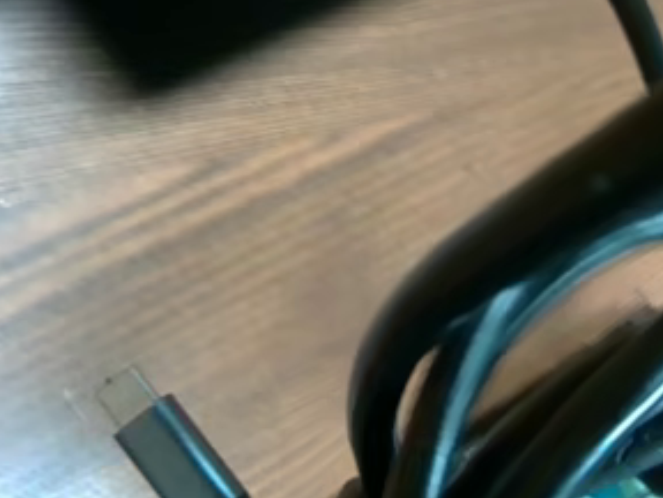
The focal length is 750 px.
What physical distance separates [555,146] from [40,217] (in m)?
0.357

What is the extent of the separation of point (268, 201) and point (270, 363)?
0.271 feet

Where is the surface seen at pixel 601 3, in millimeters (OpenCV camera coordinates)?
(210, -191, 559)

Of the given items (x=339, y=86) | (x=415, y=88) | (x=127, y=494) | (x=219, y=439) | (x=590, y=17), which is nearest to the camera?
(x=127, y=494)

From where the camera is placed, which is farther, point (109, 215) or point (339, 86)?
point (339, 86)

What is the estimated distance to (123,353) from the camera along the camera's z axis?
345mm

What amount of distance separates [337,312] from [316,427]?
6.4 cm

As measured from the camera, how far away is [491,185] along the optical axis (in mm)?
492

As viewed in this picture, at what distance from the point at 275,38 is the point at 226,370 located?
16.7 centimetres

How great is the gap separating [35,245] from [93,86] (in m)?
0.071

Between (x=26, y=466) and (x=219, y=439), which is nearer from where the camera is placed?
(x=26, y=466)

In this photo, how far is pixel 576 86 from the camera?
0.546m

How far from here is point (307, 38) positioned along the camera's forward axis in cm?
39.7

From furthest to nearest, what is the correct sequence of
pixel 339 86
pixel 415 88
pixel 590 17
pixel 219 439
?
pixel 590 17, pixel 415 88, pixel 339 86, pixel 219 439

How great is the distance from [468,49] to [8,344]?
312 mm

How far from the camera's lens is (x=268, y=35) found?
382 mm

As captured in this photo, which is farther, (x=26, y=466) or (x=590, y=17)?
(x=590, y=17)

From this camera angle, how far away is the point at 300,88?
395 mm

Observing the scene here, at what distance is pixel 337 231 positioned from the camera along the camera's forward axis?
0.415 meters

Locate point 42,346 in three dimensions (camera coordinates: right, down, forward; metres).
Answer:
(-0.117, 0.040, 0.325)

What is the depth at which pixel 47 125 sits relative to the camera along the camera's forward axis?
1.055 ft

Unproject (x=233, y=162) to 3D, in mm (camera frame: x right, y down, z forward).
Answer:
(-46, -42, 374)

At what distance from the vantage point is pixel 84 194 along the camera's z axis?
13.09 inches
